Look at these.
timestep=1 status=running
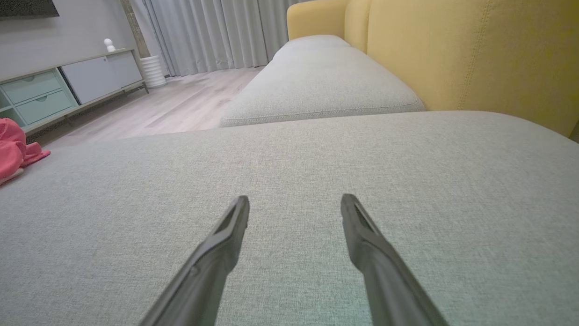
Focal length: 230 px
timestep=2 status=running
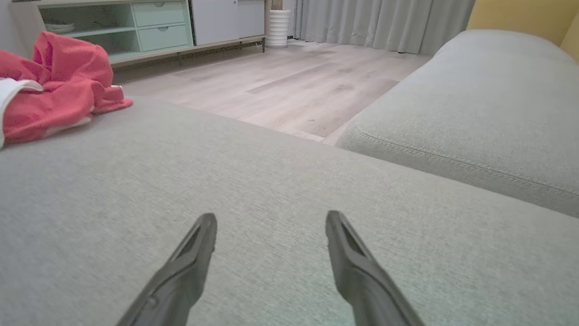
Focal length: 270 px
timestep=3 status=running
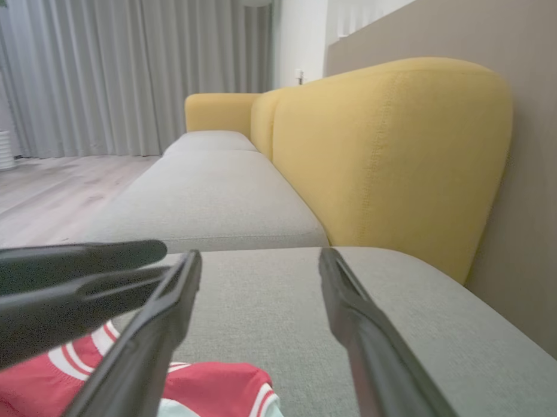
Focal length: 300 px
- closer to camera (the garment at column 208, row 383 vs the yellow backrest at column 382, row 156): the garment
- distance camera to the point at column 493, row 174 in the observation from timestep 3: 61 cm
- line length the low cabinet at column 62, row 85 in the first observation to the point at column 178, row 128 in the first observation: 119 cm
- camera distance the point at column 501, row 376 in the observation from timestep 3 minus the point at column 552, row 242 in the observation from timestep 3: -28 cm
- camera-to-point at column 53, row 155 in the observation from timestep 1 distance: 45 cm
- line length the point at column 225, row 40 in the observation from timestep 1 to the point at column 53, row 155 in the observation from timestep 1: 364 cm
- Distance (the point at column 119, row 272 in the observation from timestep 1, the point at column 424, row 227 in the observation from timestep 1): 25 cm
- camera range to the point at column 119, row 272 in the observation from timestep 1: 18 cm
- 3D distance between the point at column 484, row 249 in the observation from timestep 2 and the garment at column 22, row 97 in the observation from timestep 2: 50 cm
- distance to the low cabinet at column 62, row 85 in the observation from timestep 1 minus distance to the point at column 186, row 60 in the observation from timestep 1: -185 cm
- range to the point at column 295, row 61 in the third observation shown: 245 cm
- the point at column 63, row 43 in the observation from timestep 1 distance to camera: 223 cm
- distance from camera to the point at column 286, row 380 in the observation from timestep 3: 23 cm
